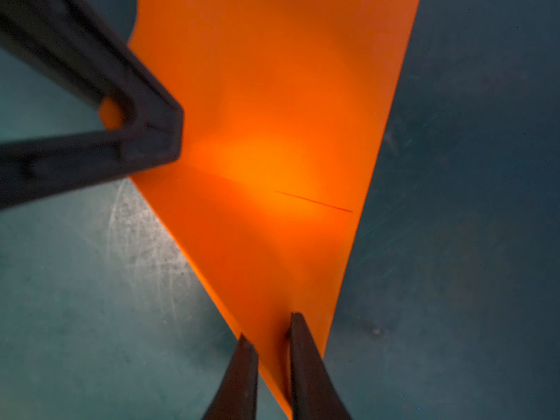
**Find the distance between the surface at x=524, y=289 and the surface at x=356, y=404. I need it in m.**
approx 0.090m

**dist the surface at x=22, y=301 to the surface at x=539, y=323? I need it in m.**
They're about 0.233m apart.

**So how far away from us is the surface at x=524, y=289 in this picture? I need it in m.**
It's 0.113m away.

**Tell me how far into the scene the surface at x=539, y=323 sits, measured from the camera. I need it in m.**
The depth is 0.117m.

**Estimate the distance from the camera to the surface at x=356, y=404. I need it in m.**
That's 0.119m.

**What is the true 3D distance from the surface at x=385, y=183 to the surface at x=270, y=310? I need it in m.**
Around 0.067m.

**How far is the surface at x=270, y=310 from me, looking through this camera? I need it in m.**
Roughly 0.093m.

